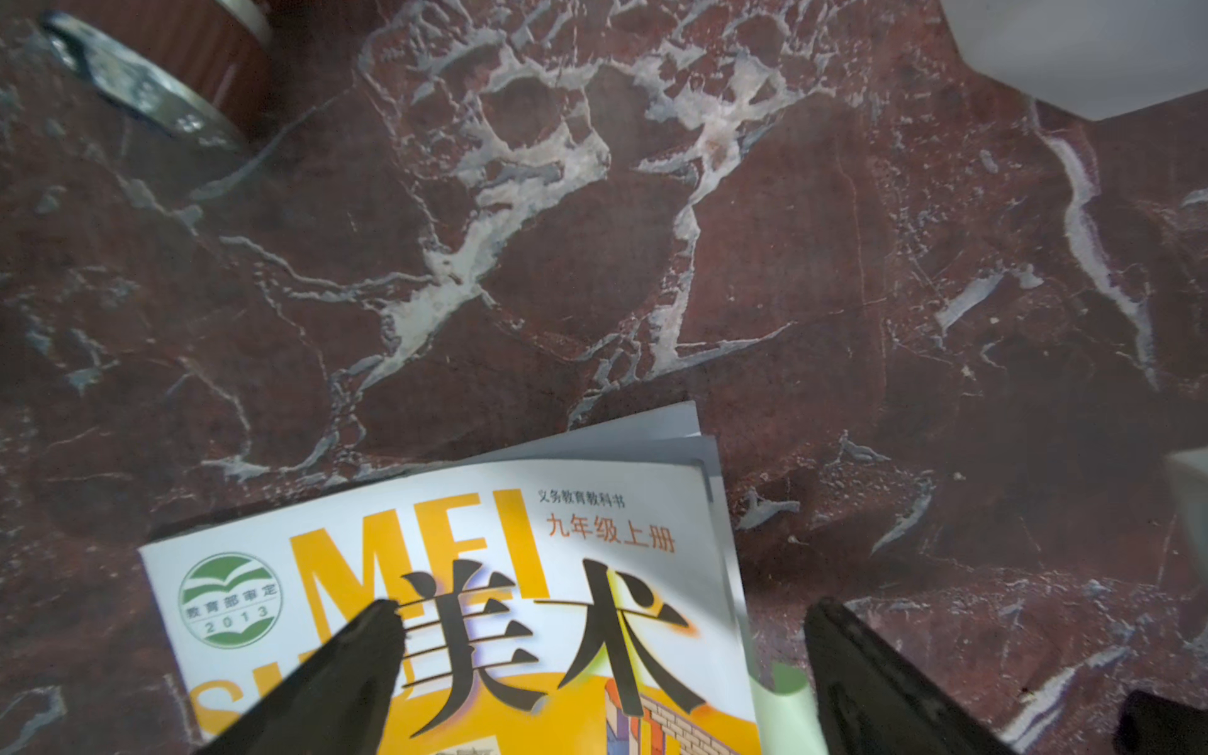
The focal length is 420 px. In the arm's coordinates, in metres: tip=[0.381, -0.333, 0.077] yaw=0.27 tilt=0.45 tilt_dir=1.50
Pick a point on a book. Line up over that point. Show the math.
Book: pixel (551, 554)
Spot straight below the gripper: (584, 544)
Gap right in the image ≈ -0.010 m
Gap up in the image ≈ -0.006 m
Image right, in the arm's axes = (cos(yaw), sin(yaw)) = (cos(0.27), sin(0.27)) = (0.964, 0.267)
Image up, in the arm's axes = (-sin(yaw), cos(yaw)) = (-0.267, 0.964)
Move = gap right * image right + gap up * image up = -0.010 * (0.964, 0.267) + (-0.006) * (-0.267, 0.964) = (-0.008, -0.008) m
New position = tip + move = (0.381, -0.333) + (-0.008, -0.008) = (0.373, -0.341) m
Distance to move = sqrt((-0.008)^2 + (-0.008)^2) = 0.011 m
Lined up to begin with (within 0.02 m)? 0.011 < 0.02, so yes
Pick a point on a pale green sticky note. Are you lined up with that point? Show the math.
Pale green sticky note: pixel (786, 709)
Spot straight below the gripper: (584, 544)
Gap right in the image ≈ 0.047 m
Gap up in the image ≈ -0.028 m
Image right, in the arm's axes = (cos(yaw), sin(yaw)) = (cos(0.27), sin(0.27)) = (0.964, 0.267)
Image up, in the arm's axes = (-sin(yaw), cos(yaw)) = (-0.267, 0.964)
Move = gap right * image right + gap up * image up = 0.047 * (0.964, 0.267) + (-0.028) * (-0.267, 0.964) = (0.053, -0.014) m
New position = tip + move = (0.381, -0.333) + (0.053, -0.014) = (0.434, -0.347) m
Distance to move = sqrt(0.053^2 + (-0.014)^2) = 0.055 m
Lined up (within 0.02 m)? 0.055 >= 0.02, so no
